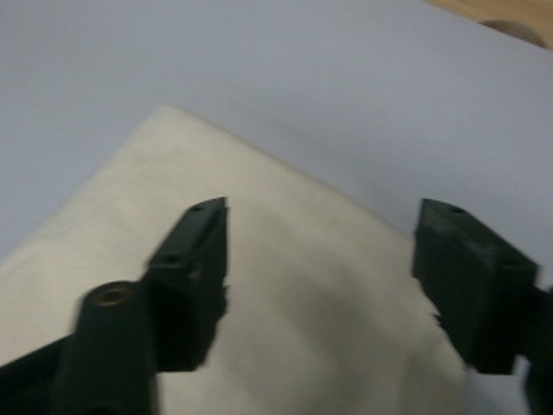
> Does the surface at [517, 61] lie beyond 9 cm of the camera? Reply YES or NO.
YES
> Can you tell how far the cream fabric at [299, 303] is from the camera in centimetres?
roughly 14.1 cm
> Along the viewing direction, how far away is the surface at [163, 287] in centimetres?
roughly 7.0 cm
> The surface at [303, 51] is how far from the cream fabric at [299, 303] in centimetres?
roughly 13.2 cm
